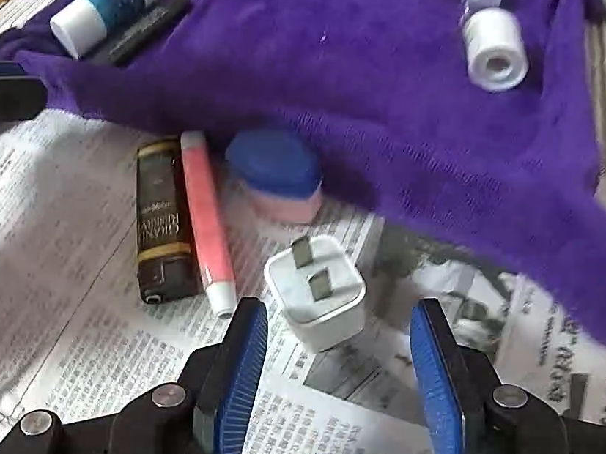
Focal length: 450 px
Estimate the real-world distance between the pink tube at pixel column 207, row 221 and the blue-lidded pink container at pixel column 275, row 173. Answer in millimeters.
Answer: 34
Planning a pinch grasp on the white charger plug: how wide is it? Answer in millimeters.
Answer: 27
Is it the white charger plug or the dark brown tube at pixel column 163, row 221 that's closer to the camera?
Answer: white charger plug
